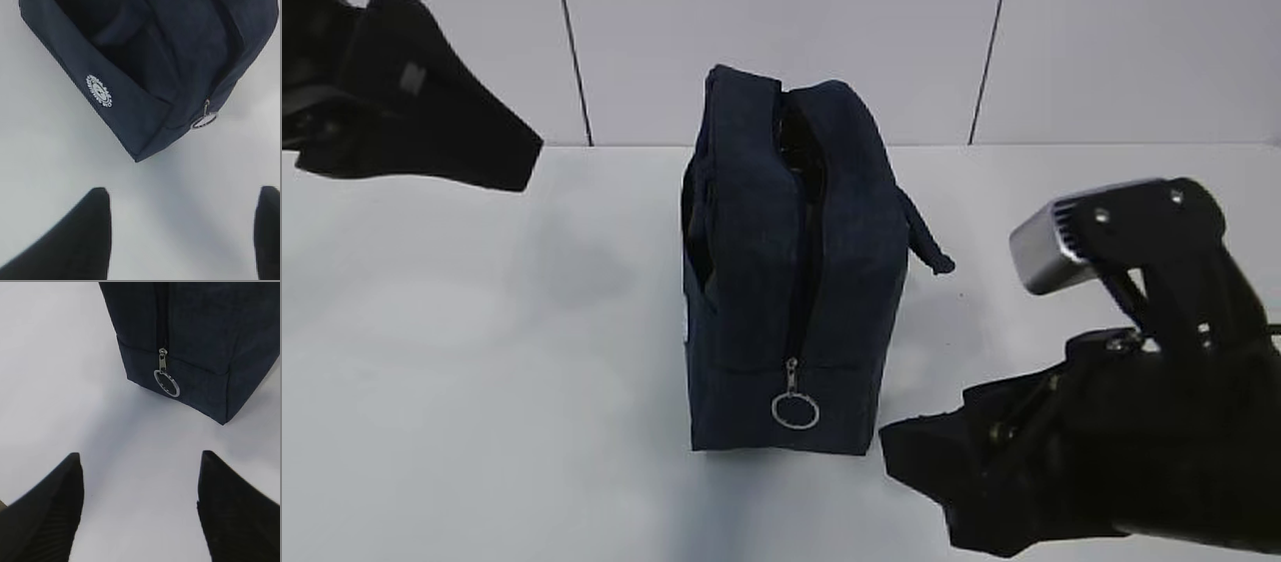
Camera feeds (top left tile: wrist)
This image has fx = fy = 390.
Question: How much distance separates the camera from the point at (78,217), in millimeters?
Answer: 100 millimeters.

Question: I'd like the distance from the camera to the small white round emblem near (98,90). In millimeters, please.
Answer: 326 millimeters.

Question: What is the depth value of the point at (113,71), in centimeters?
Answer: 28.1 centimeters.

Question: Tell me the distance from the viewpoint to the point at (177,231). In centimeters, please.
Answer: 40.4 centimeters.

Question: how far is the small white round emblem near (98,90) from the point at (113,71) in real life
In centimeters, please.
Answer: 4.8 centimeters.

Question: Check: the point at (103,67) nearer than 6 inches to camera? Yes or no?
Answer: No.

